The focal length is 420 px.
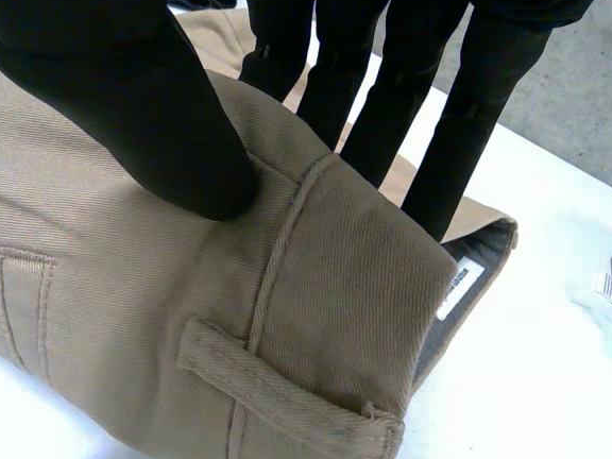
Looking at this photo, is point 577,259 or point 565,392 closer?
point 565,392

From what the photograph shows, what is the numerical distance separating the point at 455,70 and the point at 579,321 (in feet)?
1.559

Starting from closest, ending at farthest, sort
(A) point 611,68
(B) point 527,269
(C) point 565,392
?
(C) point 565,392 → (B) point 527,269 → (A) point 611,68

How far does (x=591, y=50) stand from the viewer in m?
0.575

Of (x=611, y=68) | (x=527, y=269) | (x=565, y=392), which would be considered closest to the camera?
(x=565, y=392)

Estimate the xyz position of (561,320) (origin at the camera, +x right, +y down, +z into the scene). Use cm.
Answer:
(18.6, 6.6, 30.9)

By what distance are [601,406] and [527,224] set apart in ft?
0.662

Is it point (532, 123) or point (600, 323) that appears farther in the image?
point (532, 123)

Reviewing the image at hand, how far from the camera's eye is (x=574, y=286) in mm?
351

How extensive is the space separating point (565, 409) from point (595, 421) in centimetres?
1.9

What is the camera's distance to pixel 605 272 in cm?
38.4

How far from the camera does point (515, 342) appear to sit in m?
0.277

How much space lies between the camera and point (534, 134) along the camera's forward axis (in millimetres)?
647

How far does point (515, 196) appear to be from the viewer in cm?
47.1

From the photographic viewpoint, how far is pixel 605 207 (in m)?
0.536

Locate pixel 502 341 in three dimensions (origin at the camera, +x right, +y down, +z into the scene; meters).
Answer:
(0.127, 0.073, 0.275)

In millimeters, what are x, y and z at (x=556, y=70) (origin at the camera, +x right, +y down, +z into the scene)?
(353, -224, 603)

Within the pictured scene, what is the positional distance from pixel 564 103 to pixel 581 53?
0.217ft

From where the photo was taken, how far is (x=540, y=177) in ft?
1.776

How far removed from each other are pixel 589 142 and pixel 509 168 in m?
0.182

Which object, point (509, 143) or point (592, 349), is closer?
point (592, 349)

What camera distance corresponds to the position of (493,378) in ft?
0.816
